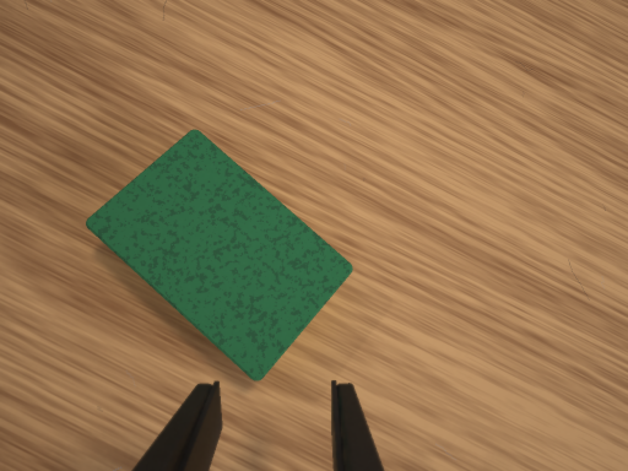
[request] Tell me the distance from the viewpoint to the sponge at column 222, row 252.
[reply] 16.6 centimetres
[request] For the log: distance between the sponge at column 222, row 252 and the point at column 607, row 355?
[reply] 21.0 centimetres
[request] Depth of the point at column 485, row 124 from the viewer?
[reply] 24.0 centimetres
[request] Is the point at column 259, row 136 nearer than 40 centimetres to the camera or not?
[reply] yes
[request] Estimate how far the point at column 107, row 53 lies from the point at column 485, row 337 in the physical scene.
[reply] 25.2 centimetres
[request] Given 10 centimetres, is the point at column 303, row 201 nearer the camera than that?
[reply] no
